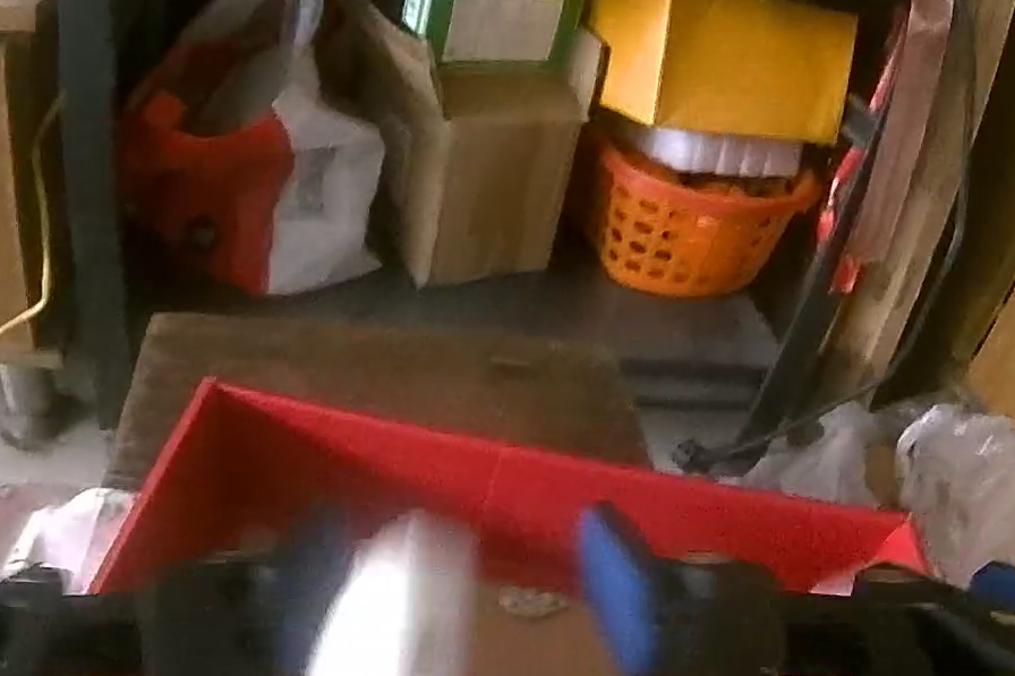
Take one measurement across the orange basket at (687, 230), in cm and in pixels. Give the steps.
True size ≈ 18.0 cm
Edges: (590, 211), (783, 234)
Size in the image = √((783 − 590)² + (234 − 211)²) = 194 px
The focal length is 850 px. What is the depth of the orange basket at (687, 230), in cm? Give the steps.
Depth = focal length × true size / size in the image = 850 × 18.0 / 194 = 78.9 cm
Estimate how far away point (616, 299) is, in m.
0.751
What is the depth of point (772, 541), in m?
0.311
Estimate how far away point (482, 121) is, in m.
0.628
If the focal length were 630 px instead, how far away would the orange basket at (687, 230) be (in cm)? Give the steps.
Depth = focal length × true size / size in the image = 630 × 18.0 / 194 = 58.5 cm
